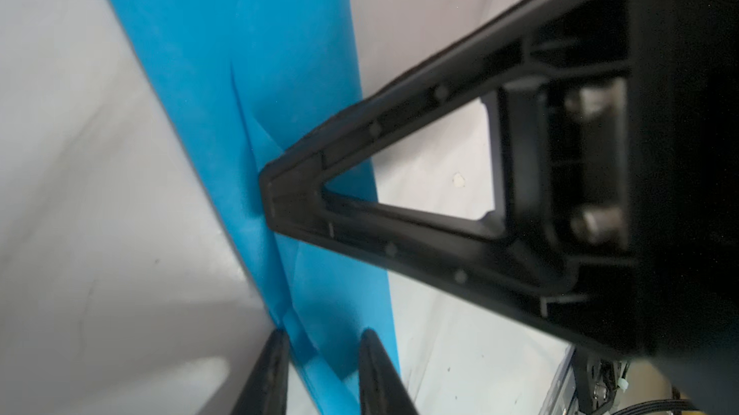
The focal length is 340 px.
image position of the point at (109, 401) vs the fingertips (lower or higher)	lower
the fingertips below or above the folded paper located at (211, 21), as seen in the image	below
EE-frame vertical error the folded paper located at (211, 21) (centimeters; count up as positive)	7.9
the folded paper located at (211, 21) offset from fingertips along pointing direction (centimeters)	2.8
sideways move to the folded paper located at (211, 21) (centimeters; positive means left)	2.7
